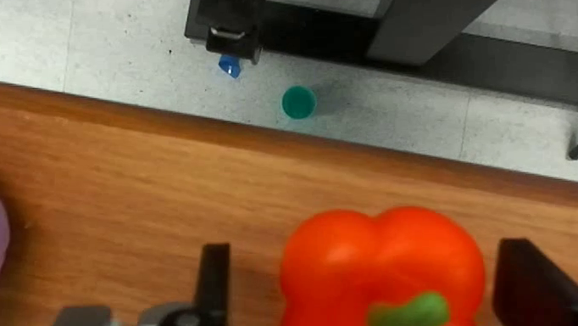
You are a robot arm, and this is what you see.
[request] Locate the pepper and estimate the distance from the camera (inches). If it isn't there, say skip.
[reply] <382, 274>, 6.0 inches
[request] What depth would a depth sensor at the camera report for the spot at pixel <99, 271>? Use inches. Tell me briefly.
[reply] About 7.4 inches from the camera.
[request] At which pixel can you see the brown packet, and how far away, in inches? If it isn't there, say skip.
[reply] skip
